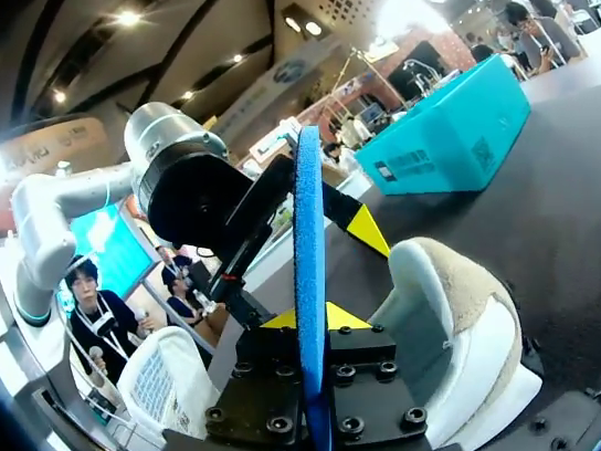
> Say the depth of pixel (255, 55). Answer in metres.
5.21 m
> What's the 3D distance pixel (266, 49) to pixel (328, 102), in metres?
2.48 m
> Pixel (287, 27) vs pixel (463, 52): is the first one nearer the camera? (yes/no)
no
